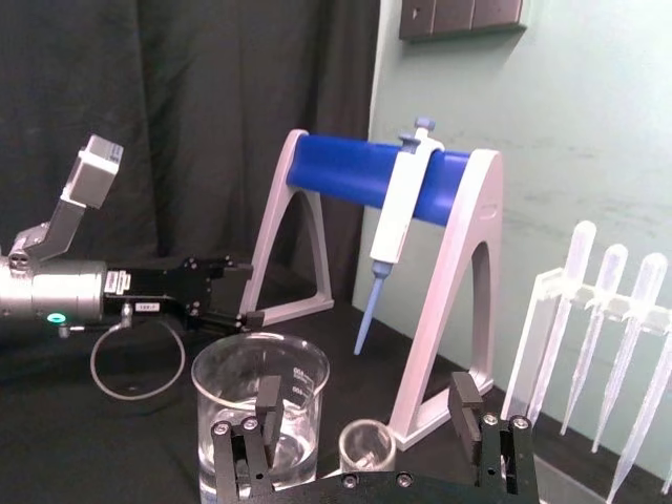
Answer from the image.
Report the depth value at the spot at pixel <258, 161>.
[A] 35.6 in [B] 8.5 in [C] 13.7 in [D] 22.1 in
A

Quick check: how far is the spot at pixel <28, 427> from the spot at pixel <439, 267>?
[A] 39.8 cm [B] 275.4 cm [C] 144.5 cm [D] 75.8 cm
A

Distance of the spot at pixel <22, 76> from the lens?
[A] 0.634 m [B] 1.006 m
A

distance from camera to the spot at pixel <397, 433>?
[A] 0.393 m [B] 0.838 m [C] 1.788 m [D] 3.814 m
A

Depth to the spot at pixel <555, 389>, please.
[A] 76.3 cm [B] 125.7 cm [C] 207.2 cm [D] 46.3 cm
A

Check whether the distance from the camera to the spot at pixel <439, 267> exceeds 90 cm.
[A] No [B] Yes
A

